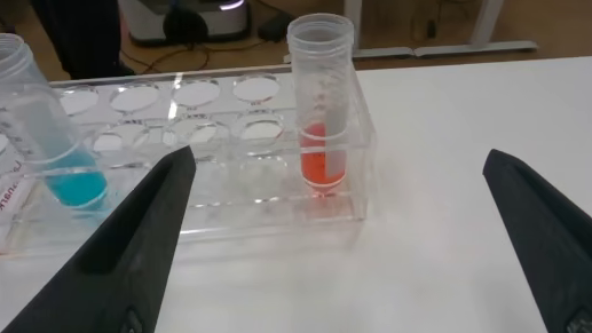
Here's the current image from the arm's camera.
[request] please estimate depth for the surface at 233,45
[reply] Somewhere near 179.9 cm.
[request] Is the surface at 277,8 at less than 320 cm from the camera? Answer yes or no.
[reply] Yes.
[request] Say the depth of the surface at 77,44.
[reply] Maybe 117.4 cm.
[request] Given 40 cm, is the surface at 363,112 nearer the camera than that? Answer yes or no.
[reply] Yes.
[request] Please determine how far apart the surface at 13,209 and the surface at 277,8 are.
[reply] Straight line: 203.3 cm.
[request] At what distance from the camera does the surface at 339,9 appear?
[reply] Maybe 203.0 cm.
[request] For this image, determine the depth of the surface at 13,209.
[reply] I'd say 24.5 cm.
